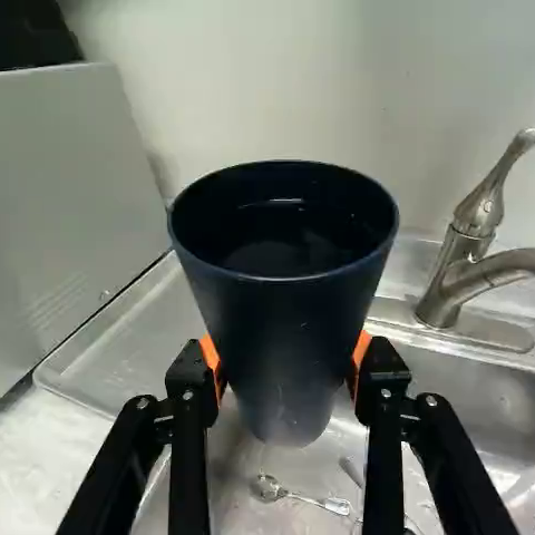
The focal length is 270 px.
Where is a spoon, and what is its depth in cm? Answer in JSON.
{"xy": [265, 487], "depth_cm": 41.6}
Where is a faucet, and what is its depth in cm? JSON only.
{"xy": [436, 311], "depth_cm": 36.7}
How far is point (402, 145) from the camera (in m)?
0.372
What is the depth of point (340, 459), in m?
0.447
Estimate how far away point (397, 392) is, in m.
0.120
